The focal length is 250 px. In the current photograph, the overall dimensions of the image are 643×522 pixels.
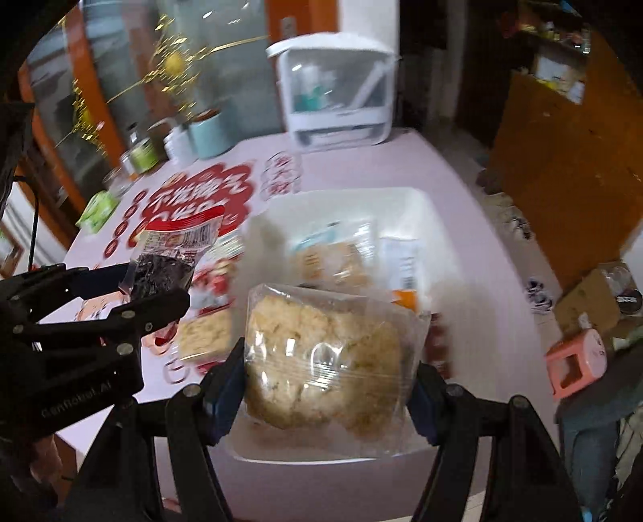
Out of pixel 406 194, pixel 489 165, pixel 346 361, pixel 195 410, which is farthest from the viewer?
pixel 489 165

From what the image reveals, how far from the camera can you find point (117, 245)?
0.443 meters

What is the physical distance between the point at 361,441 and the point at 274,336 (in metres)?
0.061

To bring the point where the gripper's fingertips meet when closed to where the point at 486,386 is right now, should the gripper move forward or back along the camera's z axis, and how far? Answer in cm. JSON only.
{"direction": "forward", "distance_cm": 5.5}

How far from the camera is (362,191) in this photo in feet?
1.068

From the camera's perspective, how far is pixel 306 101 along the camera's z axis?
47.2cm

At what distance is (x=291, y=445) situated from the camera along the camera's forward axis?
215 millimetres

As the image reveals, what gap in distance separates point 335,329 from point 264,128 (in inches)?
31.40

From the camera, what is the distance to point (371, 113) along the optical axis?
483 mm

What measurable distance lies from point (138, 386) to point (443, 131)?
3190 millimetres

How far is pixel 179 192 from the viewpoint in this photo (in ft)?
1.725

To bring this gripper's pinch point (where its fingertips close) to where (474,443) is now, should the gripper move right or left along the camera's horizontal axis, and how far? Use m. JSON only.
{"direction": "right", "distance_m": 0.041}

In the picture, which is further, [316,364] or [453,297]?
[453,297]

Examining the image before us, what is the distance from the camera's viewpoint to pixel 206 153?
598 millimetres

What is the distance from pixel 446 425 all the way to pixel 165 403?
95 millimetres

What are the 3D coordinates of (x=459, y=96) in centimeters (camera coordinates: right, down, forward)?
(172.4, -225.2, 209.6)

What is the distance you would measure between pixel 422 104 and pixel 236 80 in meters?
2.755

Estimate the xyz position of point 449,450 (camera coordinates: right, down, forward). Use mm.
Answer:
(34, 47, 47)

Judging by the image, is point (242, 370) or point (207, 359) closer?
point (242, 370)

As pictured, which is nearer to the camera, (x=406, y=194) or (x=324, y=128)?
(x=406, y=194)

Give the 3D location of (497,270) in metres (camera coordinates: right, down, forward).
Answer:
(0.294, -0.010, 0.335)

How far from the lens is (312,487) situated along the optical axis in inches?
7.73

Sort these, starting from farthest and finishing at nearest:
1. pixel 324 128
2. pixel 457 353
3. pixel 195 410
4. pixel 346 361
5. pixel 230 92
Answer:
pixel 230 92
pixel 324 128
pixel 457 353
pixel 346 361
pixel 195 410

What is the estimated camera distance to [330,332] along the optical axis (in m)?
0.094

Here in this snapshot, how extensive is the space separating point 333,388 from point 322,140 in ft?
1.920

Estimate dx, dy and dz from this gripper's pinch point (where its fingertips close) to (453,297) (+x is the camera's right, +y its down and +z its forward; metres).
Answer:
(0.148, -0.013, 0.121)

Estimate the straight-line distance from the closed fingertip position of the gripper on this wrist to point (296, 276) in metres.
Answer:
0.193
